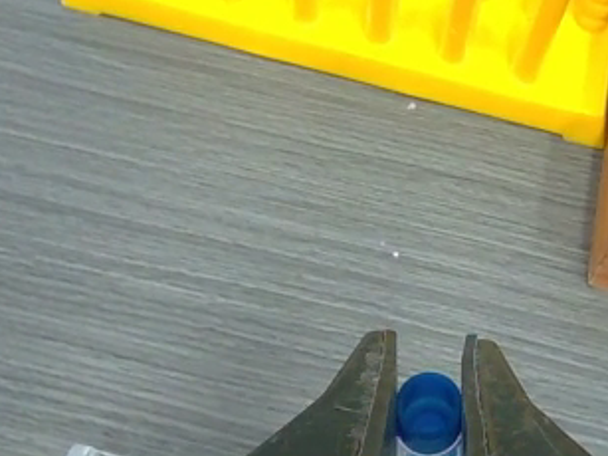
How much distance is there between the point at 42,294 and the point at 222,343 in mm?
64

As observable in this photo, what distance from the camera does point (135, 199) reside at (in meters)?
0.300

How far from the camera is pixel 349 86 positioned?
13.00 inches

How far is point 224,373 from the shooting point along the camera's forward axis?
26.2 cm

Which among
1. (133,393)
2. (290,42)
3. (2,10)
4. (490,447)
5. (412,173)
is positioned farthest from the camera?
(2,10)

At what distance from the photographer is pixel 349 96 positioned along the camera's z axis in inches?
12.86

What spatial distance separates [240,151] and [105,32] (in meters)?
0.085

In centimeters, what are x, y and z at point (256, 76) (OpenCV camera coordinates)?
(-1.9, -6.3, 33.3)

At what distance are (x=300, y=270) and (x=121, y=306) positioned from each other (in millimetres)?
61

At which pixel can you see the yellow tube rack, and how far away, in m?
(343, 2), 0.334 m

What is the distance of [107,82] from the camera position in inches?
13.06

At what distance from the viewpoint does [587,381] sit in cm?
25.5

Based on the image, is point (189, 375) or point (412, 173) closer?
point (189, 375)

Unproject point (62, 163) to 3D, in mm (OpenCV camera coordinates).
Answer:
(-89, -24, 309)

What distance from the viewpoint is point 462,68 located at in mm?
316

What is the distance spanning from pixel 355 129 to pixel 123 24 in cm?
11.1

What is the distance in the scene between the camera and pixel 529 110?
12.21 inches

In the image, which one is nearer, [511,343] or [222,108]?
[511,343]
